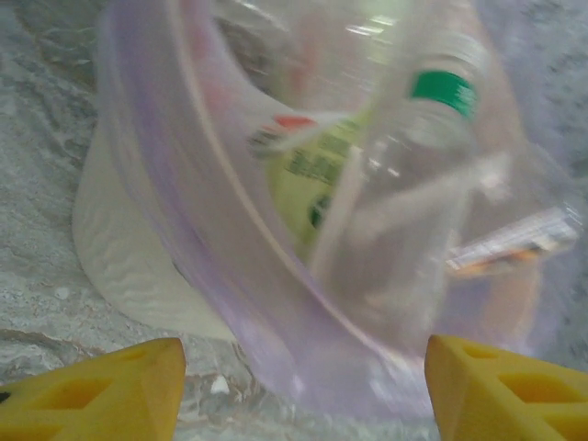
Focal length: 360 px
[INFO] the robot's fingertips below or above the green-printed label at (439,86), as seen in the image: Below
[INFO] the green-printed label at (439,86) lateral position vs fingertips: Right 6.2 centimeters
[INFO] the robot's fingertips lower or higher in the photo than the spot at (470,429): Higher
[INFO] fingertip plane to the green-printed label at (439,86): 10.7 centimeters
